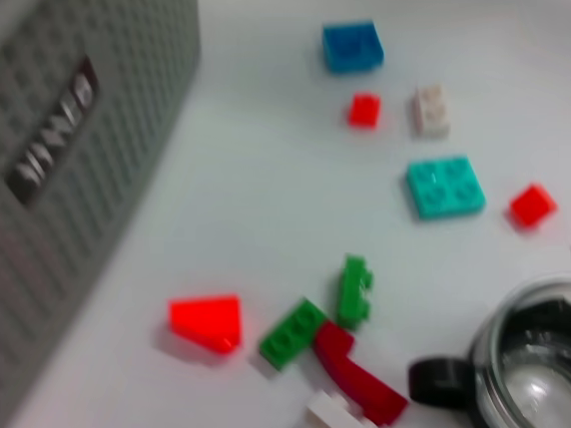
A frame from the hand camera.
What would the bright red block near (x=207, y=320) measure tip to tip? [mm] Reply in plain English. The real-world length of the bright red block near (x=207, y=320) comes to approximately 31 millimeters.
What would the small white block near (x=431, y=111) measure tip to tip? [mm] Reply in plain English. The real-world length of the small white block near (x=431, y=111) comes to approximately 31 millimeters.
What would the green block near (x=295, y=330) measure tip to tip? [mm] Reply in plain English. The real-world length of the green block near (x=295, y=330) comes to approximately 32 millimeters.
